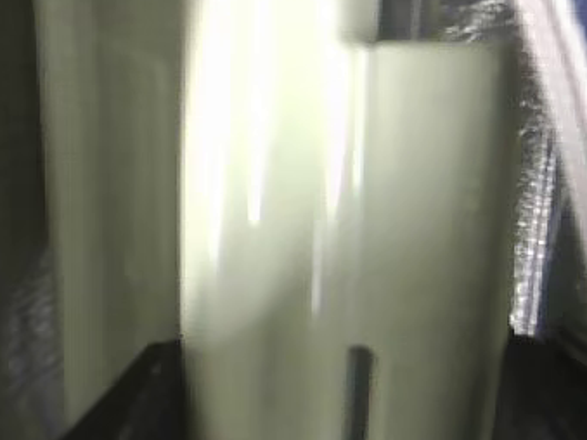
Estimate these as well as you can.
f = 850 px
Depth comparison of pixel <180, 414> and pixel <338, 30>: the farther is pixel <180, 414>.
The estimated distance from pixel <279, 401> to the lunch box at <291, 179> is 25 millimeters.
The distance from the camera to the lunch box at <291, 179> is 87 millimeters.
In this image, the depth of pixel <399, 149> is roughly 82 millimeters.
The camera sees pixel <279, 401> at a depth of 94 millimeters.
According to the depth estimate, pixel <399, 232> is 84 millimeters from the camera.
